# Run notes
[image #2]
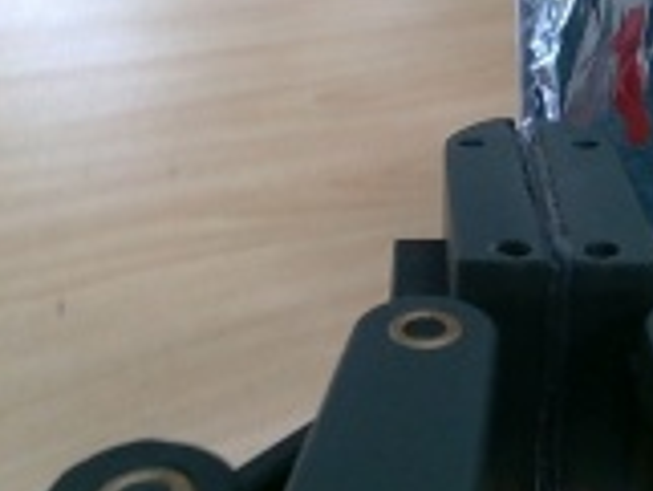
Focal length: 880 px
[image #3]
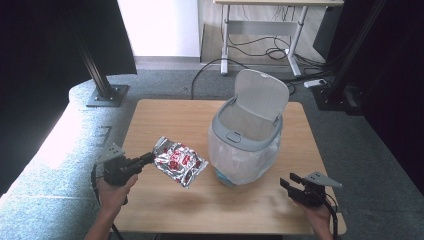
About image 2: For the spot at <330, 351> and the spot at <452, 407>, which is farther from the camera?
the spot at <330, 351>
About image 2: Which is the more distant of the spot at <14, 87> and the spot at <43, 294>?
the spot at <14, 87>
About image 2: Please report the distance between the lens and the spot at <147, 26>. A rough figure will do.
approx. 44 cm
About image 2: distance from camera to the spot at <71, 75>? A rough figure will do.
approx. 40 cm
